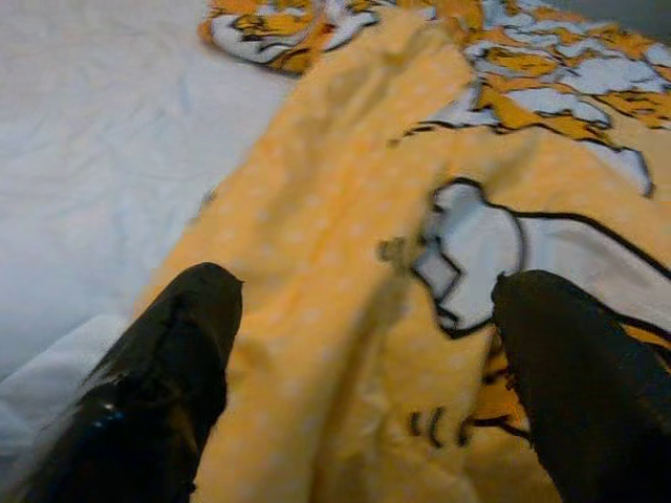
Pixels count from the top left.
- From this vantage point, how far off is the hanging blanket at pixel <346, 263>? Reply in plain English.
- I'd estimate 10.9in.
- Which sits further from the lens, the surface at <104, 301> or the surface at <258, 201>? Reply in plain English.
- That's the surface at <258, 201>.
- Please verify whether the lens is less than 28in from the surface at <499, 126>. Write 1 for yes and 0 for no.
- 1
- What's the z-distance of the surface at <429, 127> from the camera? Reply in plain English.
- 13.6in or so.
